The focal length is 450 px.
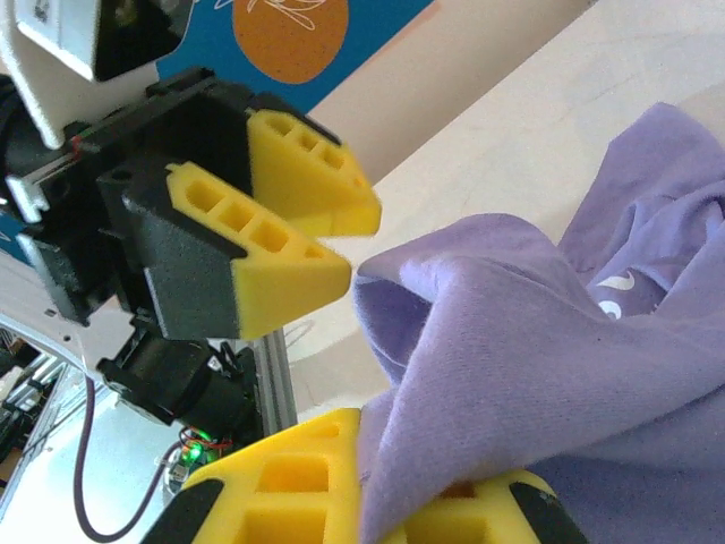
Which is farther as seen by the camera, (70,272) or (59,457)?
(59,457)

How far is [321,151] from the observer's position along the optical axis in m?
0.176

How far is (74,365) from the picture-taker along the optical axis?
15.24 inches

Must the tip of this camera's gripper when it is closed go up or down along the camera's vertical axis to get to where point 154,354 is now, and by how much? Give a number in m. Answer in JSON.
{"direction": "down", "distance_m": 0.041}

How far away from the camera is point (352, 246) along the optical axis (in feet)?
1.916

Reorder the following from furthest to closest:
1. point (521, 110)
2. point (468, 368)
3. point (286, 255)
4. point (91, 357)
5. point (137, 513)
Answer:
1. point (521, 110)
2. point (137, 513)
3. point (91, 357)
4. point (286, 255)
5. point (468, 368)

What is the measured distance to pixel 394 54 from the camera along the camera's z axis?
0.657 metres

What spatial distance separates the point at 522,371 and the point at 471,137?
1.808 ft

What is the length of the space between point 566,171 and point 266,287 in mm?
381

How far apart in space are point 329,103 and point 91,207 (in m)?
0.570

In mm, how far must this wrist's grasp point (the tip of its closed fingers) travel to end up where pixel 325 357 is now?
378

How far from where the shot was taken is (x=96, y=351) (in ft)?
1.254

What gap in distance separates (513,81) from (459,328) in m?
0.630

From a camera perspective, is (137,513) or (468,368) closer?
(468,368)

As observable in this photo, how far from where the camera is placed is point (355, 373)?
1.381 ft

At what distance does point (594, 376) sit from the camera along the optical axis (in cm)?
8.0

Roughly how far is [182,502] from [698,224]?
311 mm

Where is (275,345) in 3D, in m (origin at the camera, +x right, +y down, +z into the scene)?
(-0.103, 0.089, 0.543)

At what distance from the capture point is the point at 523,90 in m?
0.576

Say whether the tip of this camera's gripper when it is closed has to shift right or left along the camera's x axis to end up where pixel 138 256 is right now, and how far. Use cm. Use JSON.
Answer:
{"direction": "left", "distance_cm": 7.1}

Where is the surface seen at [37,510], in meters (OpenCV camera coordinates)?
(-0.474, 0.351, 0.649)

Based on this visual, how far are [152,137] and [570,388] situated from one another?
14.7cm

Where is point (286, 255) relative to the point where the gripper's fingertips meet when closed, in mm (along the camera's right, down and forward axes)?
(-24, -39, 39)

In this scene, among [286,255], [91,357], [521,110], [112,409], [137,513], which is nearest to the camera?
[286,255]

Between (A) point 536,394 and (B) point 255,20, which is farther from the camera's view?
(B) point 255,20

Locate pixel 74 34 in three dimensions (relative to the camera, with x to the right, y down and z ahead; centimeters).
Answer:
(-7.9, -6.5, 12.2)

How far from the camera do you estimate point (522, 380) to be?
7.3 centimetres
